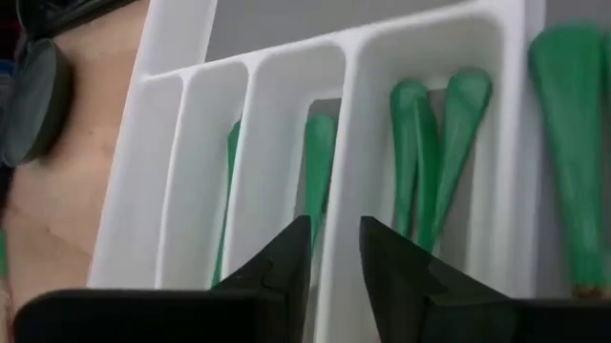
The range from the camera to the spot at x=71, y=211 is 37.2 centimetres.
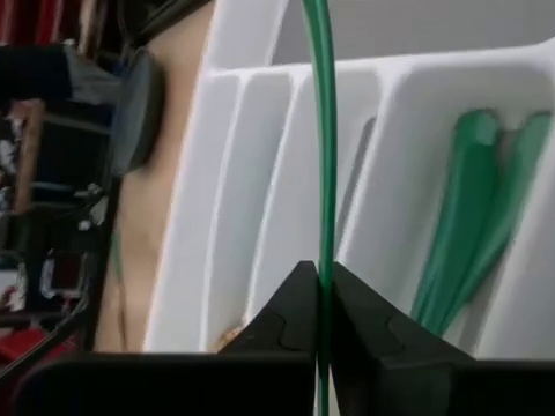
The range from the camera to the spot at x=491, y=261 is 13.1 centimetres.
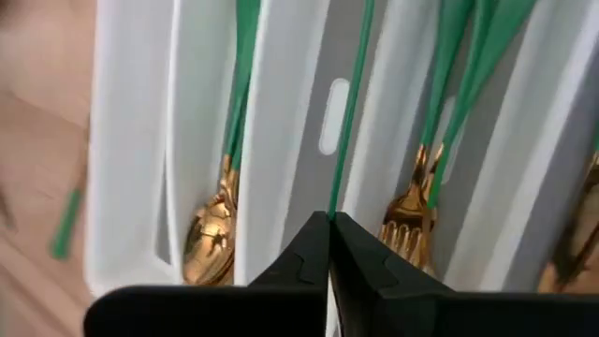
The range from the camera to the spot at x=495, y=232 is 13.0 centimetres.
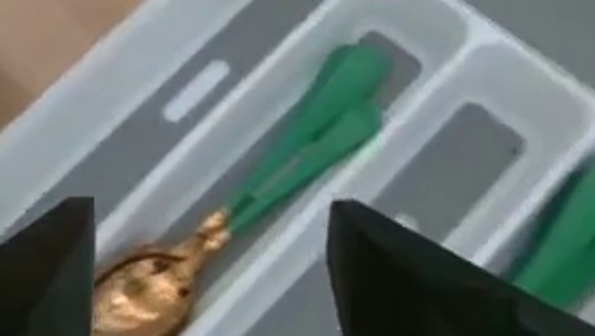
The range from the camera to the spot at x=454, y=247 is 33.1 centimetres.
